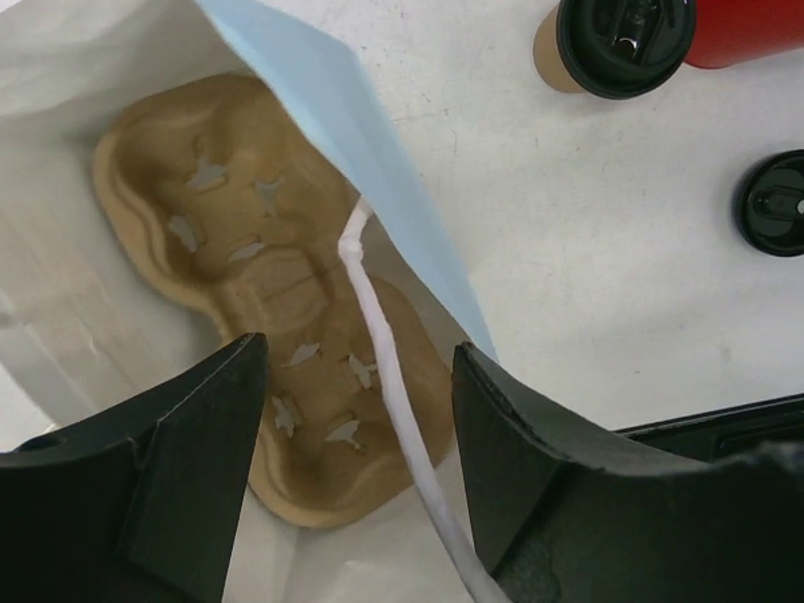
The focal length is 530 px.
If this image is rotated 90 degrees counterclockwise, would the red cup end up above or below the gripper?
above
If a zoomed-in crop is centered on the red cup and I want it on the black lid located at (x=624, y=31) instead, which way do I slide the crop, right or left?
left
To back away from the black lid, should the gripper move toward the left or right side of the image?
left
